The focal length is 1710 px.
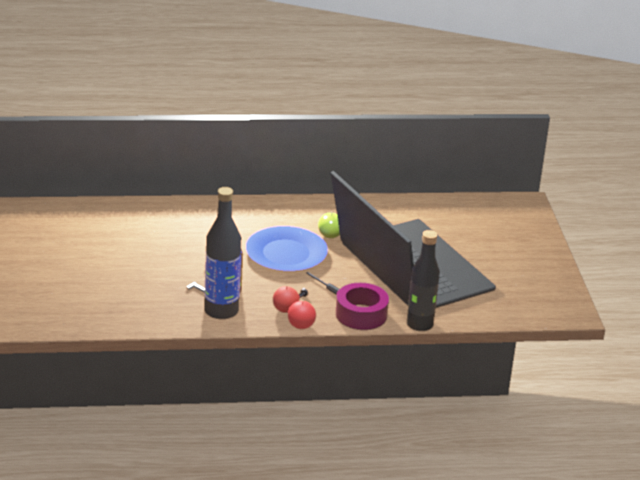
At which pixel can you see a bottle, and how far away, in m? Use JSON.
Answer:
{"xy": [424, 286], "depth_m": 3.634}

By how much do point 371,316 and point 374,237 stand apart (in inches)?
7.89

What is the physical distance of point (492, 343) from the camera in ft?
14.996

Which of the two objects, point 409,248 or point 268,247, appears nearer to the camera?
point 409,248

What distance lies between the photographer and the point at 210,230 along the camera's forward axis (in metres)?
3.606

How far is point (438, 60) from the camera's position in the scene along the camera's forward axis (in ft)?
20.917

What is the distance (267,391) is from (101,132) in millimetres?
904

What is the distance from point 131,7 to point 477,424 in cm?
272.4

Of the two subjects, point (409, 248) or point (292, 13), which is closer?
point (409, 248)

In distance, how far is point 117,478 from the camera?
429.1 centimetres

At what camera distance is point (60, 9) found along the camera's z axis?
21.488 feet

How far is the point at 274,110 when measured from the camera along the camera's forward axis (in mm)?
5970

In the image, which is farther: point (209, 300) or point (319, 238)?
point (319, 238)

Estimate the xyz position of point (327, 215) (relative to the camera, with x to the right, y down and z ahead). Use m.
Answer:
(0.017, -0.057, 3.972)

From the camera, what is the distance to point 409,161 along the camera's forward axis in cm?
423.0

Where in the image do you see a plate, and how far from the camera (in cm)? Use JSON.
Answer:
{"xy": [286, 248], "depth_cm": 393.6}

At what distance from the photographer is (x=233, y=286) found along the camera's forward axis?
11.994 ft

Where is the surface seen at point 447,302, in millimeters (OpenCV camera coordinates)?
(282, 138, 3782)

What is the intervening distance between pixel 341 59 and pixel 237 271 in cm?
280.0
